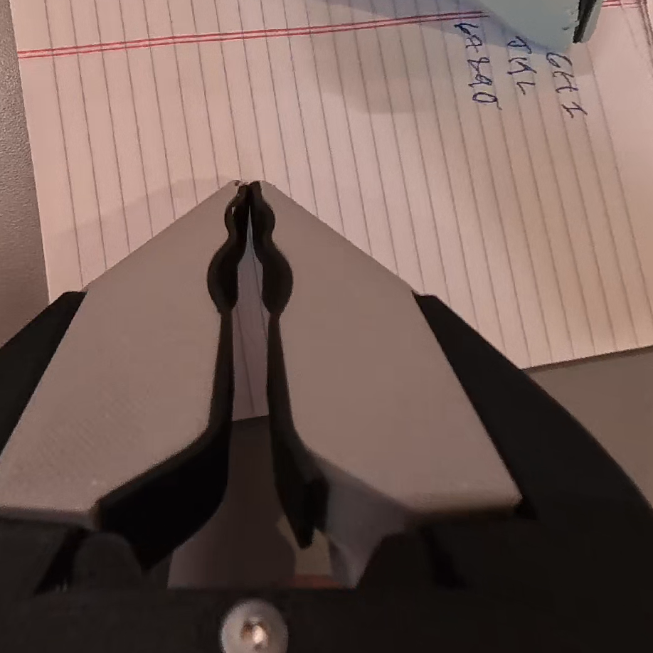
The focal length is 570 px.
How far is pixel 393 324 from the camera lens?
9.3 cm

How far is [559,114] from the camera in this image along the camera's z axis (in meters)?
0.174

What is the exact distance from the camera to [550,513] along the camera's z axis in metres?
0.072

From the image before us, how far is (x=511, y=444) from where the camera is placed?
7.8 cm

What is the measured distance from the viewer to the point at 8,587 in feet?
0.188

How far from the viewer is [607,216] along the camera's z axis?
17.8 cm

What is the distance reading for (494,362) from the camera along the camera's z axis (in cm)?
8.9

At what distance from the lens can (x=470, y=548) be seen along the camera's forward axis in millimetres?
67

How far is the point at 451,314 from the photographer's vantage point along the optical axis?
3.79 inches
